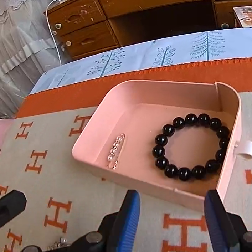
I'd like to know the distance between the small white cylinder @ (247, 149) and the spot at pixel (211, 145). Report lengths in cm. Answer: Around 5.2 cm.
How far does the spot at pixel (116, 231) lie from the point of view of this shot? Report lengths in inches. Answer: Its depth is about 3.2 in.
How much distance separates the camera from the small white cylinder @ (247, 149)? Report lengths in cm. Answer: Roughly 18.1 cm from the viewpoint.
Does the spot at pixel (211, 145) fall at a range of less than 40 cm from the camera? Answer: Yes
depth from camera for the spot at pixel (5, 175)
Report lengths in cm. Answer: 38.2 cm, roughly.
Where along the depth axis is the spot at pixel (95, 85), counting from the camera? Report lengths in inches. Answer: About 16.3 in.
